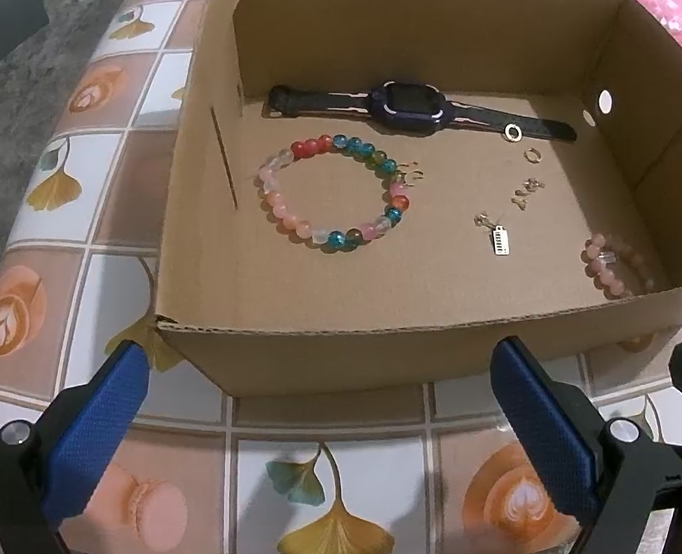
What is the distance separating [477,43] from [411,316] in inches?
7.84

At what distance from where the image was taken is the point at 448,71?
28.7 cm

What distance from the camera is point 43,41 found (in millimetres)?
1048

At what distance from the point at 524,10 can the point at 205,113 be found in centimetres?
23.3

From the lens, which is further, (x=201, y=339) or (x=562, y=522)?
(x=562, y=522)

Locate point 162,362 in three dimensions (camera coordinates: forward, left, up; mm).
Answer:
(210, 93, -47)

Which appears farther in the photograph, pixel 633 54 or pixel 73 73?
pixel 73 73

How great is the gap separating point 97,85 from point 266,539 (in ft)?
1.161

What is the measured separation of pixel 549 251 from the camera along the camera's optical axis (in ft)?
0.816

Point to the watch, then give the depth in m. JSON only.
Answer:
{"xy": [416, 109], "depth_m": 0.275}

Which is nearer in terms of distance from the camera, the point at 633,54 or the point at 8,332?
the point at 8,332

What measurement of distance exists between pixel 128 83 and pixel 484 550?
1.332ft

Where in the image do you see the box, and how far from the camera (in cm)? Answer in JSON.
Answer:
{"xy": [360, 358], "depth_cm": 13.8}

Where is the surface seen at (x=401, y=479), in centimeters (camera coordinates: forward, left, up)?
(19.4, -3.0, -10.0)

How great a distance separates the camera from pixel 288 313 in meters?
0.226

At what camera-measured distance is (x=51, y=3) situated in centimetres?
115.8

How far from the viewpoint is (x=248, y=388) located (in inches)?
7.09

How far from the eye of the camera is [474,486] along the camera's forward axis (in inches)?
7.57

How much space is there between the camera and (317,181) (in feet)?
0.860
